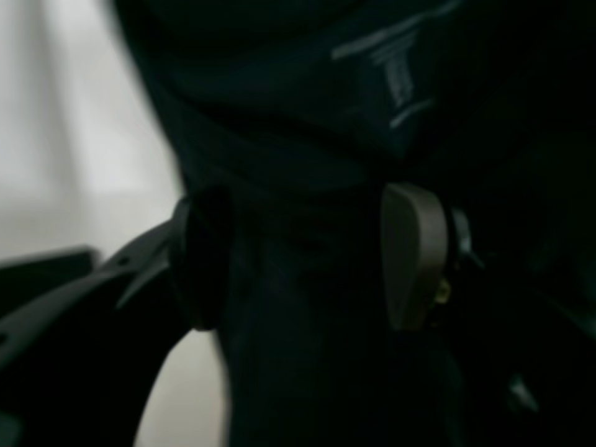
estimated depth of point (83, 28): 22.4cm
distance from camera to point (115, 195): 23.1cm
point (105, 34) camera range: 21.8cm
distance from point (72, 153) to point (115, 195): 4.8cm
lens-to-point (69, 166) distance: 24.6cm
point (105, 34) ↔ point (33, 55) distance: 7.2cm
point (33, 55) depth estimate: 24.7cm
